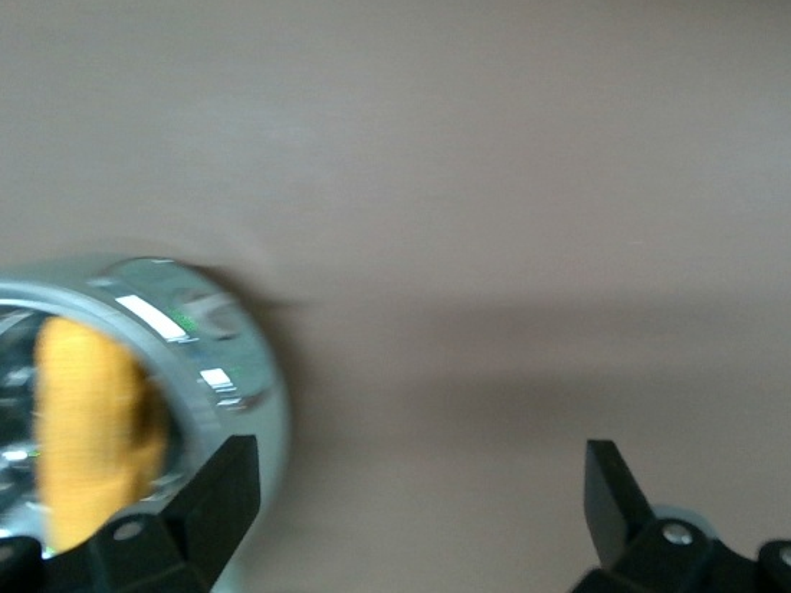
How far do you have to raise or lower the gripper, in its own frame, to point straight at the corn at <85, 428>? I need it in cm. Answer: down: 7.1 cm
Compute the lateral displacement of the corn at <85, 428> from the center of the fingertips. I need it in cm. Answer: left: 22.2 cm
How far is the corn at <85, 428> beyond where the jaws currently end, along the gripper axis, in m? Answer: 0.173 m
